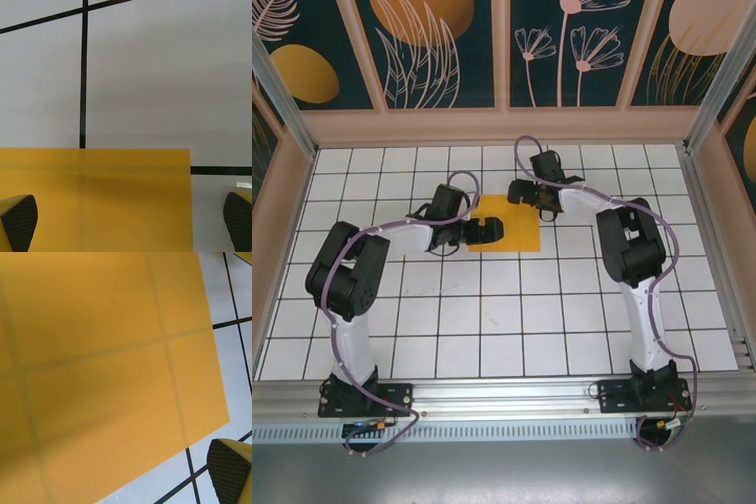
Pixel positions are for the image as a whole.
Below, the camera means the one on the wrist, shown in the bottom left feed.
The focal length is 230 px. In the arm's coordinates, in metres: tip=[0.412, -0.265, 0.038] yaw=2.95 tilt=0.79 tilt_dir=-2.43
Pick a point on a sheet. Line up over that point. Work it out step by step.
Sheet: at (82, 340)
Going straight down, the gripper lands at: (66, 438)
Error right in the picture ≈ 0.008 m
Error up in the picture ≈ 0.050 m
Picture right, in the arm's axes = (cos(yaw), sin(yaw)) = (cos(2.95), sin(2.95)) = (-0.982, 0.190)
Picture up, in the arm's axes = (-sin(yaw), cos(yaw)) = (-0.190, -0.982)
Move = error right × picture right + error up × picture up = 0.008 × (-0.982, 0.190) + 0.050 × (-0.190, -0.982) = (-0.017, -0.048) m
Target = tip + move = (0.412, -0.265) + (-0.017, -0.048) = (0.395, -0.313) m
Distance to move = √((-0.017)² + (-0.048)²) = 0.051 m
Lined up before moving (within 0.02 m)? 0.051 ≥ 0.02, so no
